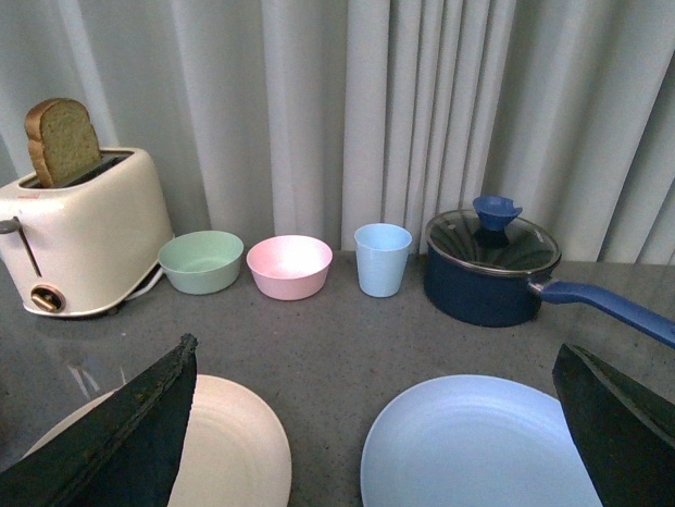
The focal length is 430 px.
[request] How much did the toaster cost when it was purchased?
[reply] The price of the toaster cannot be determined from the photo.
[request] depth of the surface at 410,266
[reply] ~65.7 centimeters
[request] Which one is more in the foreground, the dark blue lidded pot located at 490,264 or the light blue plate located at 476,449?
[reply] the light blue plate
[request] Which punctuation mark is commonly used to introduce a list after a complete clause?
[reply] A colon
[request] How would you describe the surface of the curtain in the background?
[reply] The curtain hangs in vertical folds that run down its length.
[request] From the camera, how far is the surface at 116,317?
[reply] ~55.0 centimeters
[request] From the surface at 301,22, how far is the dark blue lidded pot located at 490,264?
[reply] ~37.0 centimeters
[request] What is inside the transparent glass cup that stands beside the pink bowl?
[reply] The cup beside the pink bowl is not transparent glass; it is an opaque light blue cup.
